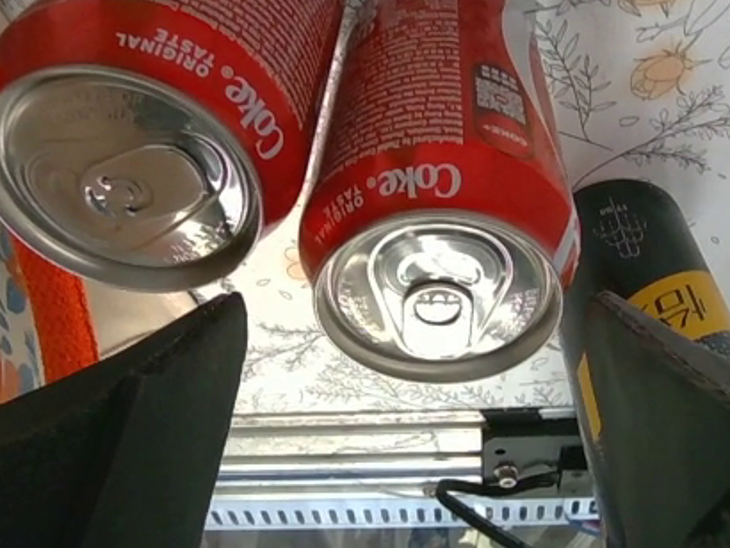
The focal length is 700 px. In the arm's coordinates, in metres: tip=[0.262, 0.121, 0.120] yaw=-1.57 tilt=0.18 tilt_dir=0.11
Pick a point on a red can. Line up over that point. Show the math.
Red can: at (145, 143)
Spot straight below the gripper: (414, 299)
Offset right in the image ≈ -0.049 m
Offset up in the image ≈ 0.039 m
Image right, in the arm's axes = (cos(yaw), sin(yaw)) = (cos(-1.57), sin(-1.57)) = (0.001, -1.000)
Image up, in the arm's axes = (-sin(yaw), cos(yaw)) = (1.000, 0.001)
Move = offset right * image right + offset up * image up = -0.049 * (0.001, -1.000) + 0.039 * (1.000, 0.001) = (0.039, 0.049) m
Target = tip + move = (0.262, 0.121) + (0.039, 0.049) = (0.301, 0.170) m
Distance to move = sqrt(0.039^2 + 0.049^2) = 0.063 m
Lined up to begin with (within 0.02 m)? 0.063 >= 0.02, so no
